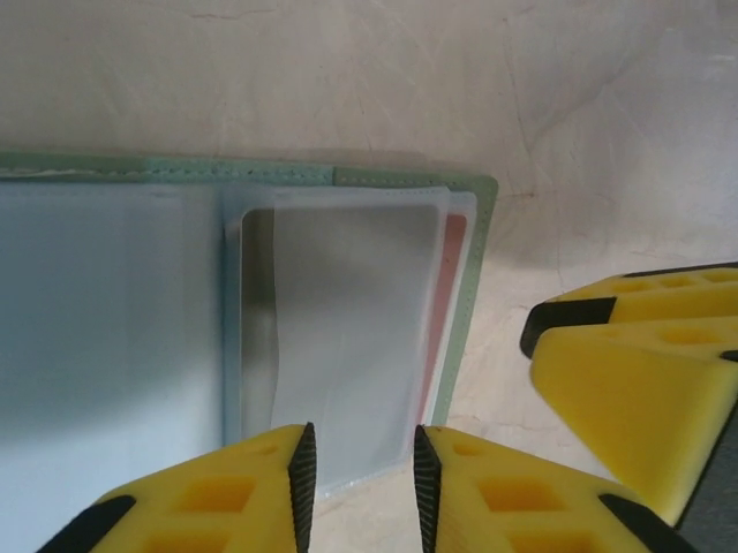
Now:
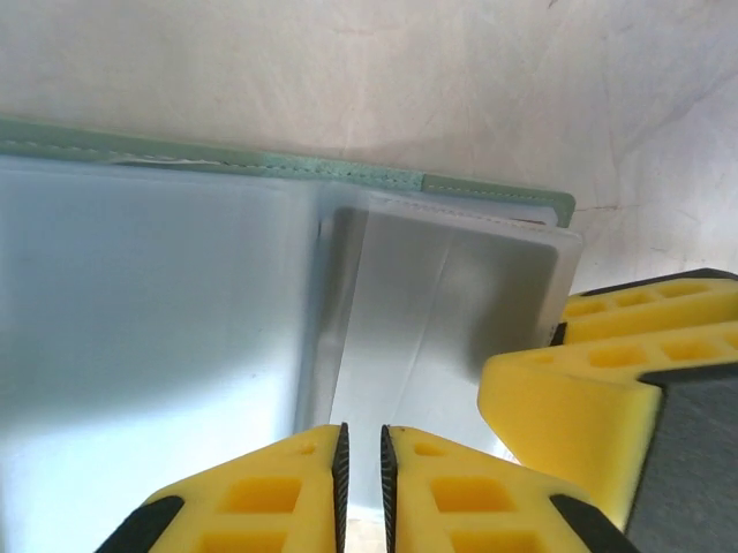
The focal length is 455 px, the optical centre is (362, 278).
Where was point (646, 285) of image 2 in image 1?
moved
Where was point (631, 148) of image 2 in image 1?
[543, 133]
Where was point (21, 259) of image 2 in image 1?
out of view
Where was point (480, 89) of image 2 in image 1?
[371, 77]
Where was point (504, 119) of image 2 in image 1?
[402, 108]
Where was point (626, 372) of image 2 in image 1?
moved
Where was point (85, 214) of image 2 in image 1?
out of view
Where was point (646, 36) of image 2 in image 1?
[548, 18]
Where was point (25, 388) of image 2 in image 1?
out of view
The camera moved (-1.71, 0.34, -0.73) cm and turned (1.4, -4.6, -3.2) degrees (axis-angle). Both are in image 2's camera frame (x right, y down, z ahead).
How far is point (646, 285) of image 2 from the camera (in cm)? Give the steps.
In image 1: it moved, so can't triangulate
Depth ≈ 12.6 cm
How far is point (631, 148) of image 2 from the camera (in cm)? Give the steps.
In image 1: (543, 133)
Lens distortion: small
Without the rotation = (543, 133) rotated by (-1.4, 4.6, 3.2) degrees = (593, 152)
Shift in x = 593 - 631 = -38 px
Pixels from centre = 593 - 362 = 231 px
Depth = (focal length · move right - pixels from centre · move ahead) / shift = (455 · (-1.71) - 231 · (-0.73)) / (-38) = (-778.05 - (-168.63)) / (-38) = -609.42 / (-38) = 16.0 cm
